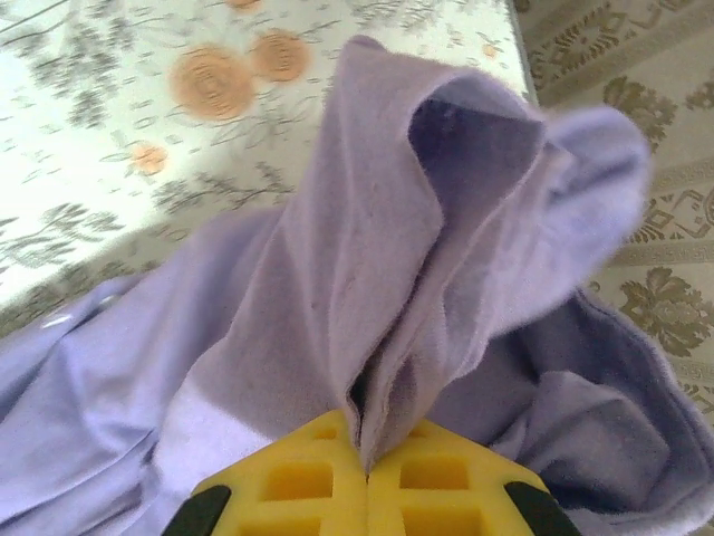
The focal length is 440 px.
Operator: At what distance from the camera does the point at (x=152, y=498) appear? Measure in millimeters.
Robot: Approx. 187 mm
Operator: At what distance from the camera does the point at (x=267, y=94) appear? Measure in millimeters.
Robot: Approx. 238 mm
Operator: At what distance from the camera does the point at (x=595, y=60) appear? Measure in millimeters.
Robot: Approx. 319 mm
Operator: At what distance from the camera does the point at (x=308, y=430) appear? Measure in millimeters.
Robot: Approx. 81 mm
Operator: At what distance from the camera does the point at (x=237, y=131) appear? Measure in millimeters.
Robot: Approx. 231 mm
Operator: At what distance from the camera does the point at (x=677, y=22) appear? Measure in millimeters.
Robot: Approx. 266 mm
